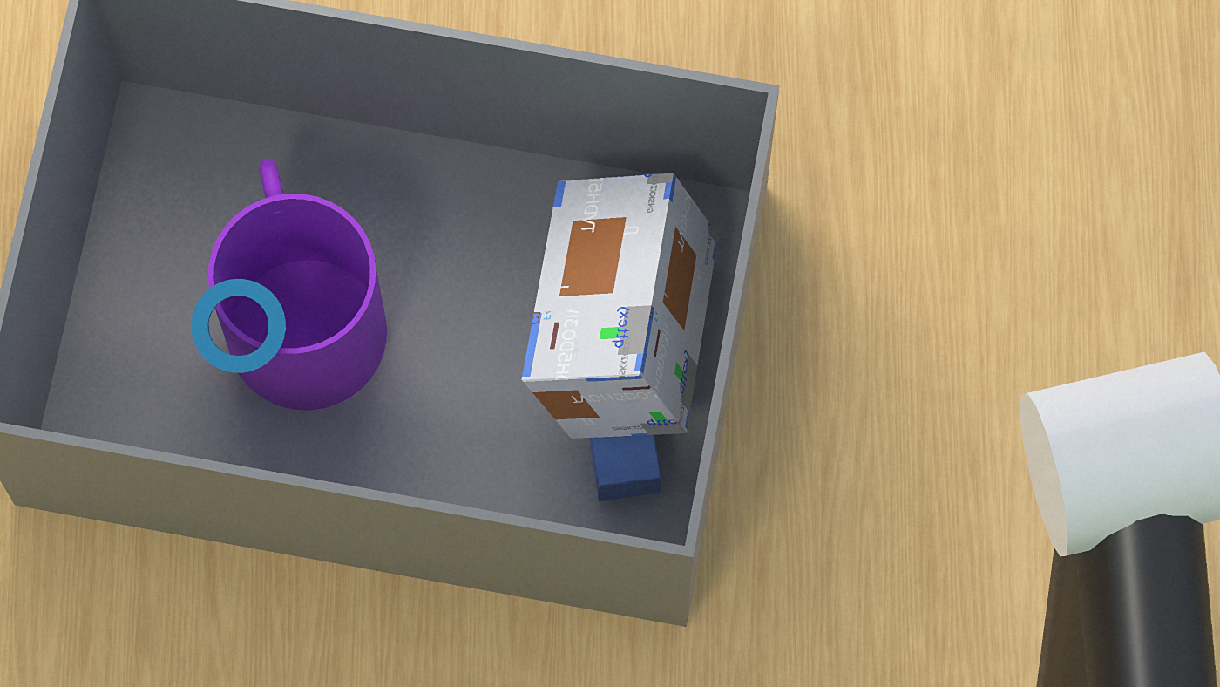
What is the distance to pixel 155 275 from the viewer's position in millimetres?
2248

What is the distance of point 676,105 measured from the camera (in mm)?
2148

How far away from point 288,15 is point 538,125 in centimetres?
17.3

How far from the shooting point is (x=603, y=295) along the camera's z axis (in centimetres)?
214.1

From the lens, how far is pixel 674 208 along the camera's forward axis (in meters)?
2.16

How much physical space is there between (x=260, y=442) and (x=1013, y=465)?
0.42 metres

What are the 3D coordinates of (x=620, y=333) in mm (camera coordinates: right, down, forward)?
(6, -5, 2125)

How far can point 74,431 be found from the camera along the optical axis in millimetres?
2222

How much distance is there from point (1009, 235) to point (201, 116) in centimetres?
46.6

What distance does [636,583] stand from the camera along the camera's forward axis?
6.936ft

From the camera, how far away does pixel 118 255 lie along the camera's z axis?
2.25 meters

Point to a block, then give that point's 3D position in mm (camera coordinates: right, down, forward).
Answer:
(625, 466), at (8, 68, 2181)

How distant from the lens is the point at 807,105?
7.480ft

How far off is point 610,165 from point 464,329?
12.7 centimetres

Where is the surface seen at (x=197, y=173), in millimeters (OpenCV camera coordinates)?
(-235, -97, 2265)

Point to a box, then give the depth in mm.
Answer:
(620, 306), 2133 mm
